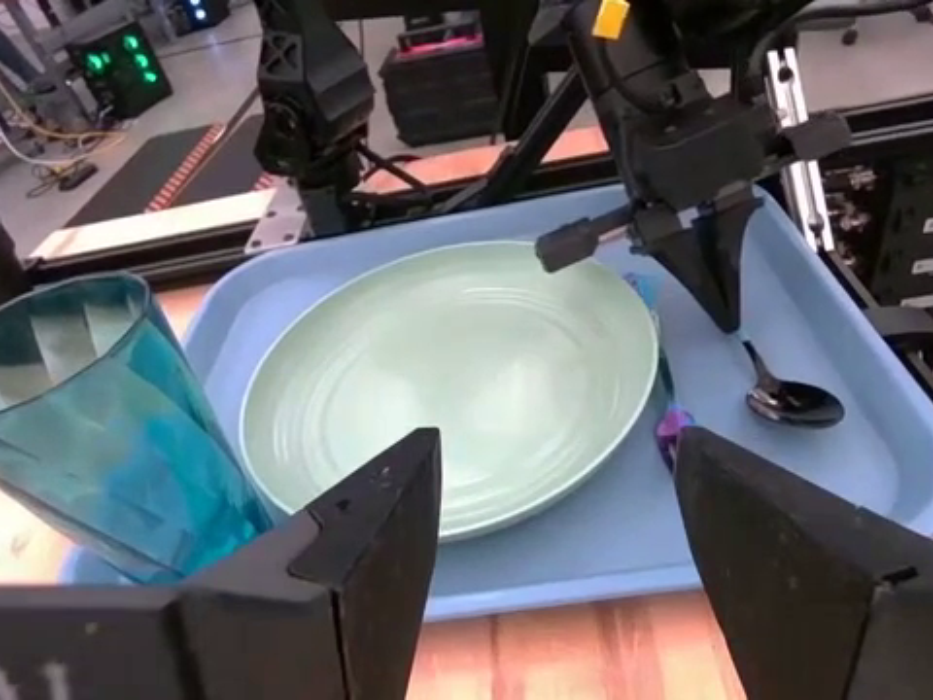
Operator: Suppose the image were accidentally flipped left-to-right. On which side of centre would the cup then be, left or right?
Robot: right
Operator: From the camera's view, is it false that the cup is to the right of the gripper?
Robot: yes
